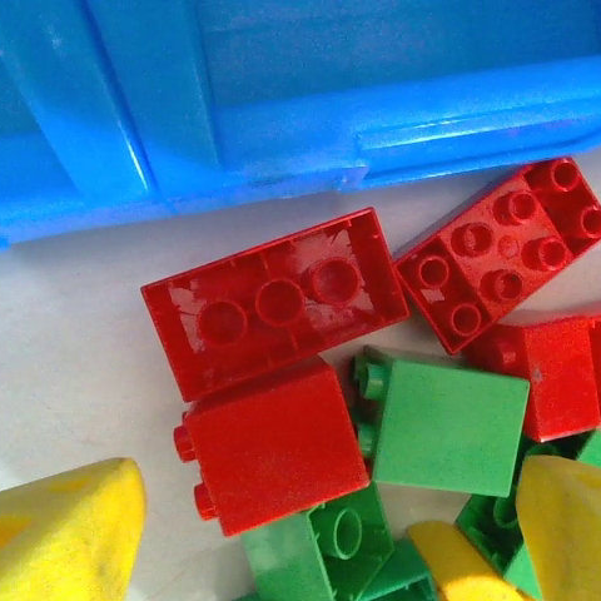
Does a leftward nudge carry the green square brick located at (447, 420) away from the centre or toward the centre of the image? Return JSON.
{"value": "toward the centre"}
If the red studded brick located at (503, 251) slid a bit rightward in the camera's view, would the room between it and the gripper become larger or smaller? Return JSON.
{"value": "larger"}
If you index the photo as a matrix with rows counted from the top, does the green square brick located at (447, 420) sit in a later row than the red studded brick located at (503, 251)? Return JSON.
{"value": "yes"}
